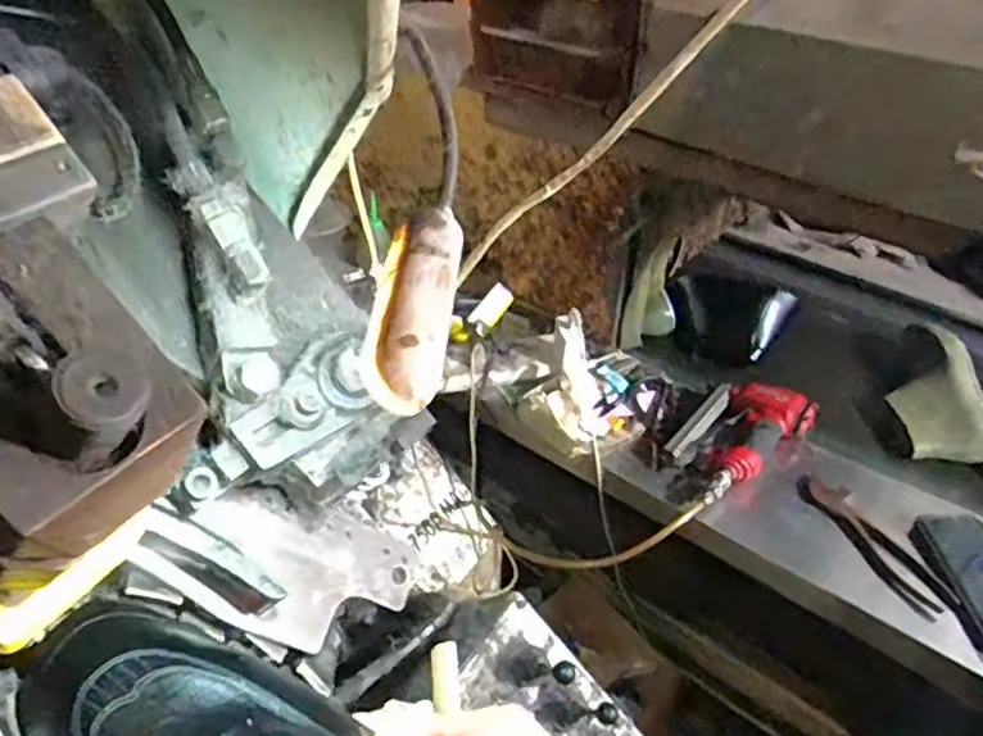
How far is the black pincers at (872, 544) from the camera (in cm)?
90.0
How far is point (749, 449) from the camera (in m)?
0.980
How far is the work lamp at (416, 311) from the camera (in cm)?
23.3
